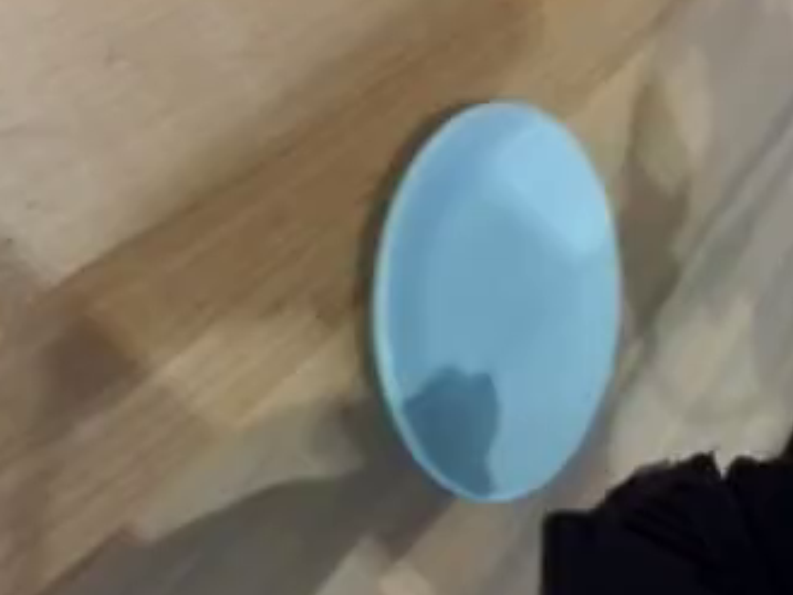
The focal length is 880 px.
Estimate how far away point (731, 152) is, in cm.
38.3
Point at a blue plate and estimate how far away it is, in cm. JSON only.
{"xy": [497, 249], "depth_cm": 25.3}
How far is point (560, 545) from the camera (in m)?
0.157
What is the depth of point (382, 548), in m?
0.235
